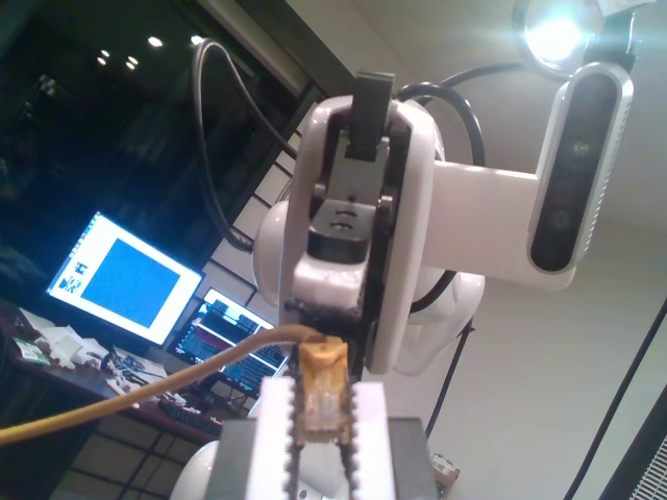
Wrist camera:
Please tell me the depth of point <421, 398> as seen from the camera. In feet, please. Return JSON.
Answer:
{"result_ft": 10}
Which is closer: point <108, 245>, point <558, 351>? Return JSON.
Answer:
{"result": "point <108, 245>"}
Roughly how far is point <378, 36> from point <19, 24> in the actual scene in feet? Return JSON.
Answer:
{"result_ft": 5}
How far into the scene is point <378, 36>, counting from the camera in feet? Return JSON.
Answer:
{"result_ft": 9}
